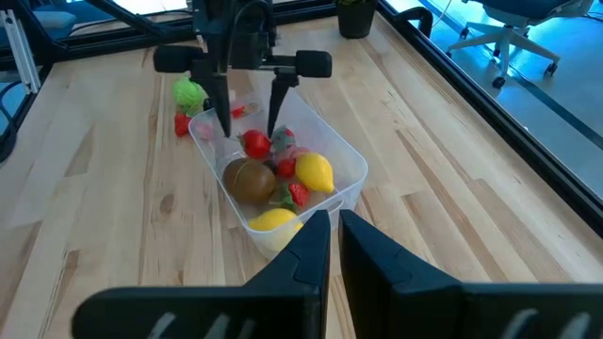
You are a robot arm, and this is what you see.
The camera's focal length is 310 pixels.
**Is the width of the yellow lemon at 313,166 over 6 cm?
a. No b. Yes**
a

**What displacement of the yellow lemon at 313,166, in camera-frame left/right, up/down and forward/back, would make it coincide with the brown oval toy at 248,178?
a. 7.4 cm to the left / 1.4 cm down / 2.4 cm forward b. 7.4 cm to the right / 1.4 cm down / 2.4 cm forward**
a

